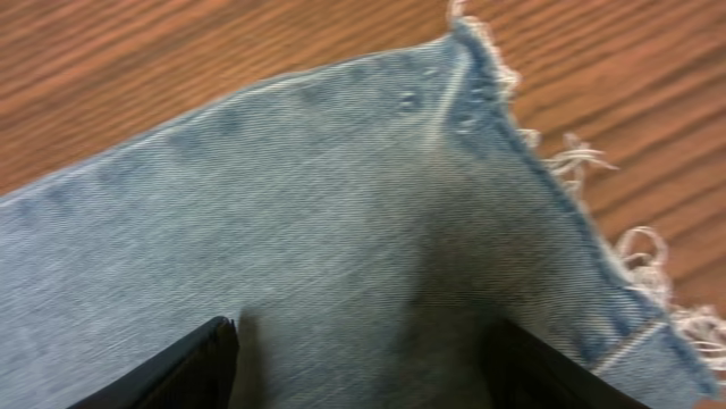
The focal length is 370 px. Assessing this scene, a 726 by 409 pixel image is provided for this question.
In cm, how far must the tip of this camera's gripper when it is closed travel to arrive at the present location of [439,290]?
2.6

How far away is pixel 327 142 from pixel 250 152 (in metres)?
0.025

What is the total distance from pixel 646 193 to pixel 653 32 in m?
0.050

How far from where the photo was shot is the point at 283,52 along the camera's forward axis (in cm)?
12.0

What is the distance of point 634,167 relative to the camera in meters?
0.103

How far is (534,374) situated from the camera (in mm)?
70

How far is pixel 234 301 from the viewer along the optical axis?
4.23 inches

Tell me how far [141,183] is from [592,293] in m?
0.137

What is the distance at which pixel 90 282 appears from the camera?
4.43 inches

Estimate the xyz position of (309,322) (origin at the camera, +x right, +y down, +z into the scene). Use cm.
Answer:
(-1.4, 3.4, 10.4)

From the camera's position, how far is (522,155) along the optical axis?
0.351 ft

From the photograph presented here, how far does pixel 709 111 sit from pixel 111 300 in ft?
0.604

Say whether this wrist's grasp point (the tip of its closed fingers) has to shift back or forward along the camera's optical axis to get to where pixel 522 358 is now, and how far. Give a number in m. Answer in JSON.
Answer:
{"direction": "back", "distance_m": 0.020}

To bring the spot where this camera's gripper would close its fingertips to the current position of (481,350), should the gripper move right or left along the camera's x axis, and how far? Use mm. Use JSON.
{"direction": "right", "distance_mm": 33}

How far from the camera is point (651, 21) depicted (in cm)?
11.0

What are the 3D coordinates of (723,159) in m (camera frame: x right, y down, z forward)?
(0.101, -0.012, 0.102)

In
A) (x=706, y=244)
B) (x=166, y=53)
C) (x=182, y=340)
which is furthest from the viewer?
(x=166, y=53)

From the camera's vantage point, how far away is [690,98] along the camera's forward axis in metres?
0.105

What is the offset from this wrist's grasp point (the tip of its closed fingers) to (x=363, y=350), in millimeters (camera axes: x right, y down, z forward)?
(1, 6, 7)

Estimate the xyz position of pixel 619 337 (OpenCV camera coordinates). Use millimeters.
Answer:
(69, 36, 96)

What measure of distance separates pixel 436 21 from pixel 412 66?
0.057 feet

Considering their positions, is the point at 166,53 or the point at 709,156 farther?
the point at 166,53

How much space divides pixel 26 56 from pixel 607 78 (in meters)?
0.194

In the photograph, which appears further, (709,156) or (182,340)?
(709,156)

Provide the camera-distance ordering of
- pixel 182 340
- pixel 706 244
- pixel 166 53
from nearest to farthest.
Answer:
pixel 182 340 → pixel 706 244 → pixel 166 53

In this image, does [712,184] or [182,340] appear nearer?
[182,340]

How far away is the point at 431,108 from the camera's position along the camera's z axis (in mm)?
112
